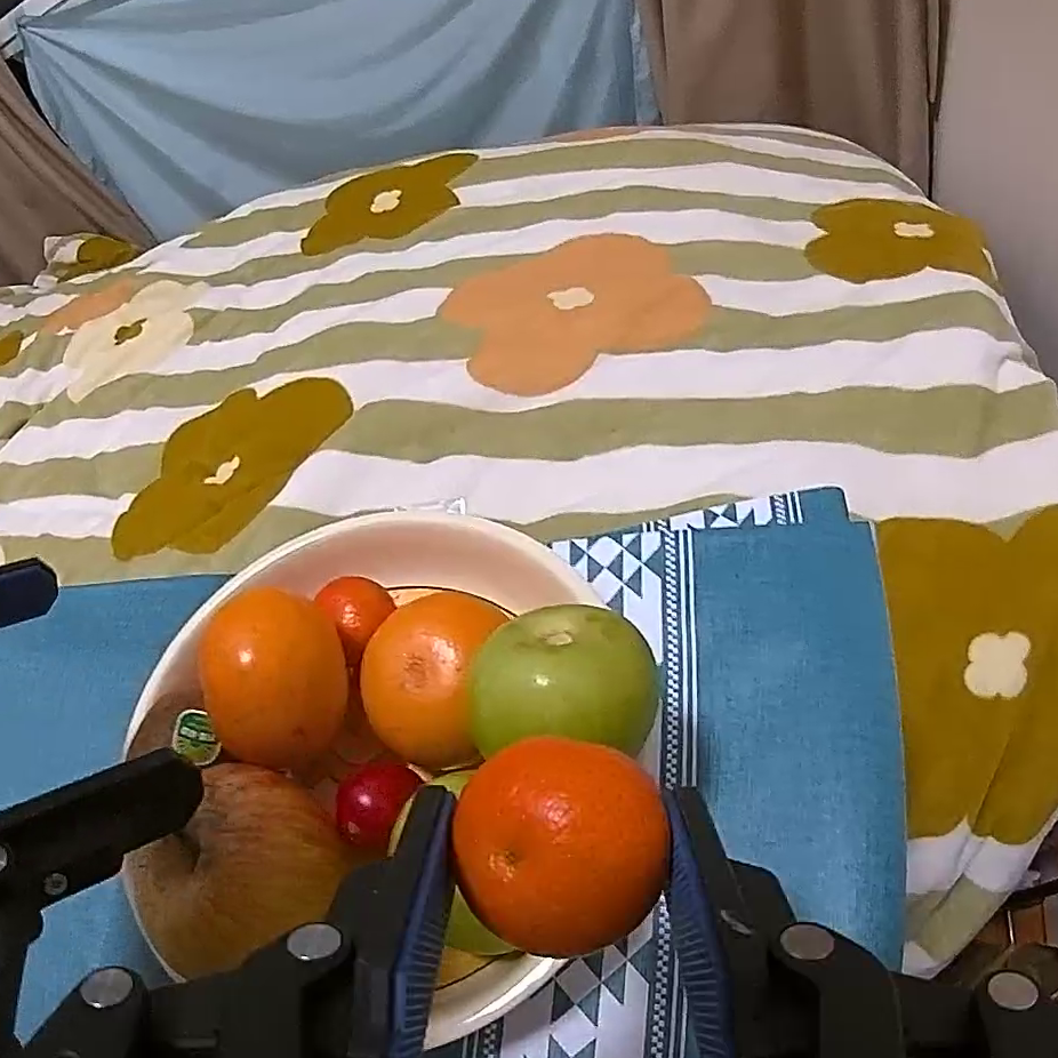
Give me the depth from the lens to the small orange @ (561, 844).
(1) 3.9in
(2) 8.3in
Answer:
(1)
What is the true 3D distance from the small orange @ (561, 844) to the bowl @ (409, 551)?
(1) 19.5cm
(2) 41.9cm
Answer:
(1)
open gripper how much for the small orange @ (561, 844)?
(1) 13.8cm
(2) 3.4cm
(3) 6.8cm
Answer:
(2)
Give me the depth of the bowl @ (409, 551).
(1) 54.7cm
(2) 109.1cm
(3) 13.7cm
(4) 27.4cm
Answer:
(4)
